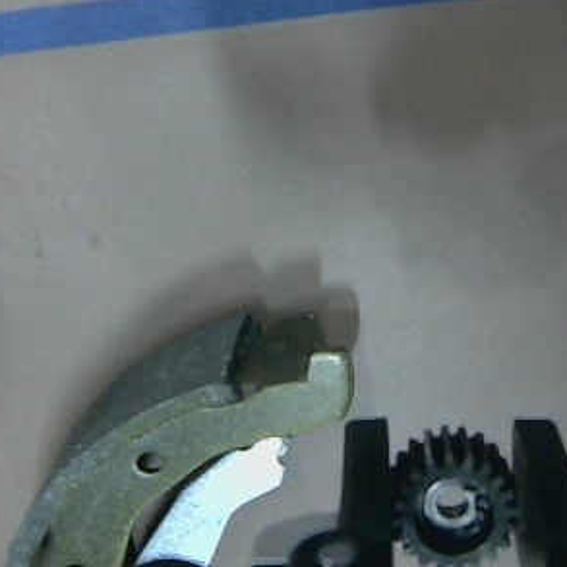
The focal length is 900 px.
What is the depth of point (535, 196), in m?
0.219
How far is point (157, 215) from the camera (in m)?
0.221
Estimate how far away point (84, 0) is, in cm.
20.4
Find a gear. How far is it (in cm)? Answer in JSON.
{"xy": [455, 515], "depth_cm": 12.4}
